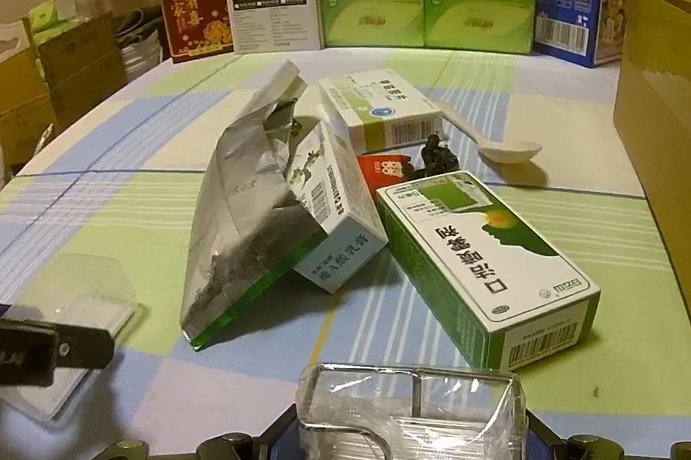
Pushing it toward the image centre, which direction does the green-and-white box near (504, 293) go: right or left? Answer: left
Suppose the image is mirrored across its vertical midline. Is the green-and-white box near (504, 293) then right or left of centre? Answer: left
